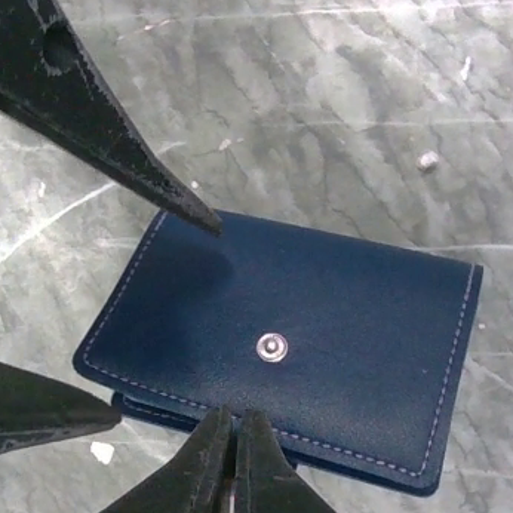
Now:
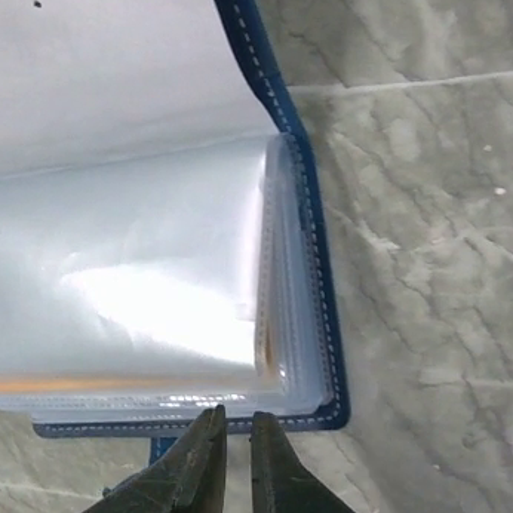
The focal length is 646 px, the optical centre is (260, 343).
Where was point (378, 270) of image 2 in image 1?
hidden
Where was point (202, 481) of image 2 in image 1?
on the gripper
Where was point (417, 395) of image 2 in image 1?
hidden
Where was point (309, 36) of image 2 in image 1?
[346, 212]
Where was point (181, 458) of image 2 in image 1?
on the gripper
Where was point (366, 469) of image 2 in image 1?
out of view
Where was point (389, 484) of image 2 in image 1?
out of view
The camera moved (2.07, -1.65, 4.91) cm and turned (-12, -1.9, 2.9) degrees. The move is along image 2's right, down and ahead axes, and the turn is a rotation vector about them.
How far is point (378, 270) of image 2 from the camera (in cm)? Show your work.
Same point in image 1: hidden, so can't triangulate
Depth ~ 16.6 cm
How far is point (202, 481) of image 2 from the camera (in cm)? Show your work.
Same point in image 1: it moves with the camera, so can't triangulate
Depth ~ 9.9 cm
